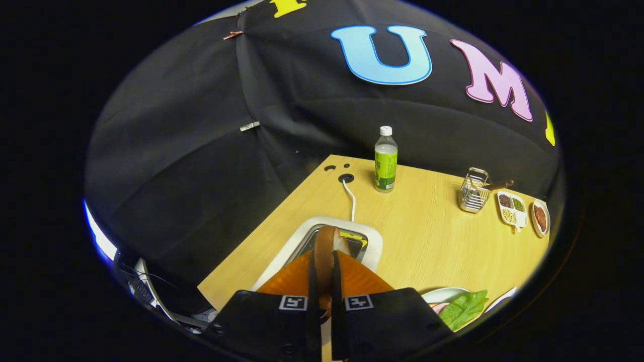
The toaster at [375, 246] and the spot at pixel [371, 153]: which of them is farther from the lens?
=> the spot at pixel [371, 153]
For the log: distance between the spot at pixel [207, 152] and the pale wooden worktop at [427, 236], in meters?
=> 0.788m
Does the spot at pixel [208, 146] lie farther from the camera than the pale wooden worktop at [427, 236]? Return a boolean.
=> true
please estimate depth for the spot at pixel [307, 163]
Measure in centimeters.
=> 83.3cm
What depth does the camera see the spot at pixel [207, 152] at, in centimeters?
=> 51.3cm
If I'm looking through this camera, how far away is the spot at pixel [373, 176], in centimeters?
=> 56.3cm
